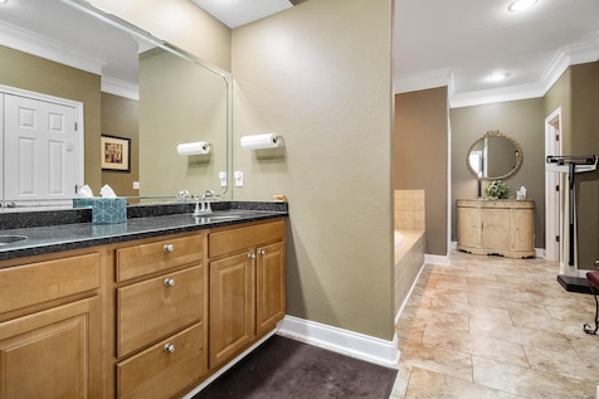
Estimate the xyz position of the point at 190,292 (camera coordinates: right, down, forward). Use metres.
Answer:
(-0.52, 0.44, 1.38)

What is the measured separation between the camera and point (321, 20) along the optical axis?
6.52ft

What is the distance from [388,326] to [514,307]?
62.8 inches

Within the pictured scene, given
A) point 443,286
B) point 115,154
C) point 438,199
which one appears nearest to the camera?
point 115,154

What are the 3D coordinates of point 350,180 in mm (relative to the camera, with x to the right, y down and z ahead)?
(342, -130, 1914)

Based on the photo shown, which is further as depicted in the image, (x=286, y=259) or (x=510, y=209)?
(x=510, y=209)

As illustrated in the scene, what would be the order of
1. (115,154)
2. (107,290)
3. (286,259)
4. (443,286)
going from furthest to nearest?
(443,286)
(286,259)
(115,154)
(107,290)

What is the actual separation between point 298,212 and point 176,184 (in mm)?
914

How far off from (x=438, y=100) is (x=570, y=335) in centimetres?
314

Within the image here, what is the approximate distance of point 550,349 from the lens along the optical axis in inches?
75.1

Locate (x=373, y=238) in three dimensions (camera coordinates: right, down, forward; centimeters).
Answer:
(48, 25, 185)

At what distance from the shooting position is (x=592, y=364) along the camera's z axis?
5.65ft

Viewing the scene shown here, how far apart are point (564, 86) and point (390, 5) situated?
11.0 ft

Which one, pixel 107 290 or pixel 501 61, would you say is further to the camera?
pixel 501 61

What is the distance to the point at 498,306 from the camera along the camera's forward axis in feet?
8.56

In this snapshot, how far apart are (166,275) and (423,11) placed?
3.01 m

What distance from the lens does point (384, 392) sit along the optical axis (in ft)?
5.04

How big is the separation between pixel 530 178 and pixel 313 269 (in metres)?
4.54

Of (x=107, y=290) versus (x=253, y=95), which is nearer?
(x=107, y=290)

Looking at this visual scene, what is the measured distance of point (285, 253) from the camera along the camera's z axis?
215 centimetres

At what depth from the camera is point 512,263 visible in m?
4.09

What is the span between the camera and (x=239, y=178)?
240cm

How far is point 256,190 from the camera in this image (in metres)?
2.33
